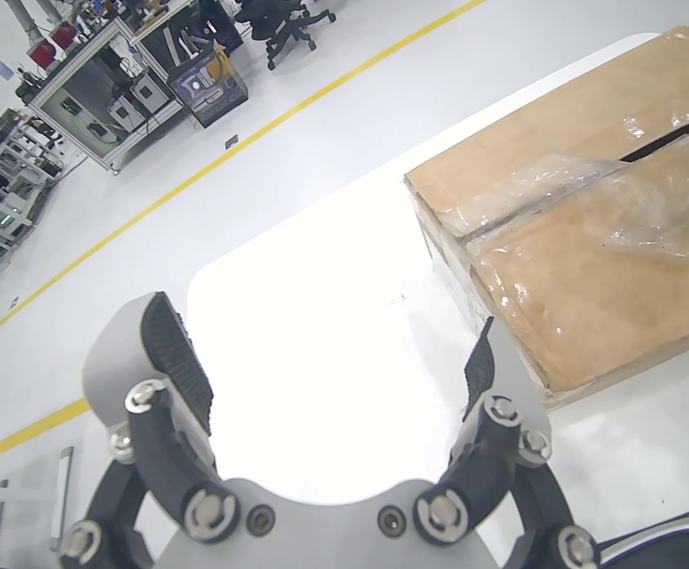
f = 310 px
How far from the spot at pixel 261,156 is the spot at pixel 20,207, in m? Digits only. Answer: 3.77
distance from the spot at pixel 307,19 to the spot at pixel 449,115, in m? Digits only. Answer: 1.95
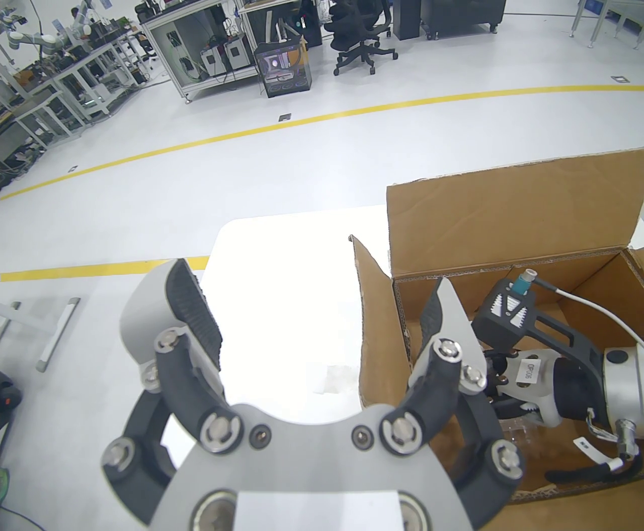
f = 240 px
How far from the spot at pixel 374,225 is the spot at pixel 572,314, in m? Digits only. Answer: 0.39
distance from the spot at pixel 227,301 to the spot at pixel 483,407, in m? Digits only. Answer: 0.53
